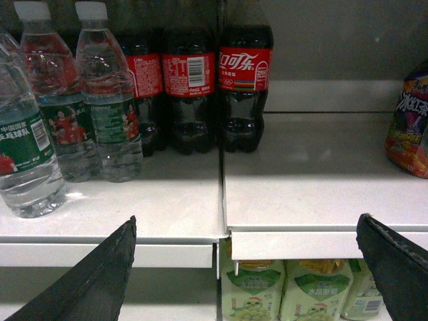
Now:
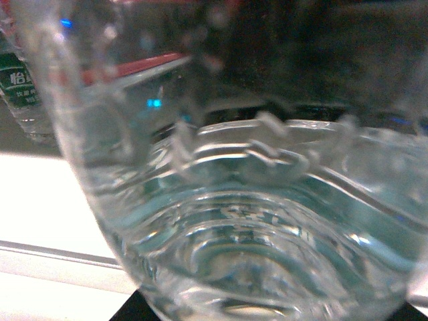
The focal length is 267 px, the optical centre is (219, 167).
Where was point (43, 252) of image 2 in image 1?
out of view
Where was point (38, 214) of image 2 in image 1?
out of view
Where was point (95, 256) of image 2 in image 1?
[32, 236]
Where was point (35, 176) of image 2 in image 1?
out of view
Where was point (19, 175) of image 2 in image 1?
out of view
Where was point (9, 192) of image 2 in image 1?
out of view
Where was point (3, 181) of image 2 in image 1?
out of view
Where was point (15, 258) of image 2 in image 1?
out of view
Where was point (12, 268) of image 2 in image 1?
out of view
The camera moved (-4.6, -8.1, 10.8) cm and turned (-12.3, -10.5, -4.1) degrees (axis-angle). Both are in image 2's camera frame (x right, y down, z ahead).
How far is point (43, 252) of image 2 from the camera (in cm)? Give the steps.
Match in image 1: out of view, so can't triangulate
Depth: about 23.6 cm
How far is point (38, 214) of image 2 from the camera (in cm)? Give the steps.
Match in image 1: out of view, so can't triangulate
Depth: about 26.2 cm
